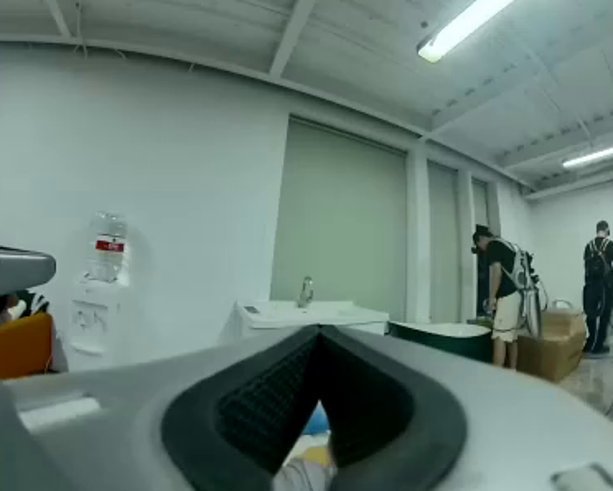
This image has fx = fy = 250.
Q: Can you tell if point x=276, y=274 is more than 0.91m away from the camera? Return a boolean.
A: True
Q: Tell me the distance between the camera and point x=383, y=88. Tell me briefly.
A: The depth is 2.02m.
Q: Say which is nearer to the lens: point x=195, y=259 or point x=346, y=303. Tell me briefly.
A: I'd say point x=195, y=259.
Q: How far does point x=549, y=254 lie from the point of view of this shot? Tell me briefly.
A: 3.13m.
Q: For this image, determine the depth of point x=546, y=139. Tell me briefly.
A: About 2.23m.
Q: What's the depth to point x=346, y=274? Tell me briefly.
A: About 2.33m.
Q: Between point x=549, y=254 and point x=346, y=303, how far is it? Tell me briefly.
A: The distance is about 3.80m.
Q: Estimate the real-world distance between point x=276, y=274 and point x=195, y=259. Tell me briefly.
A: roughly 0.65m
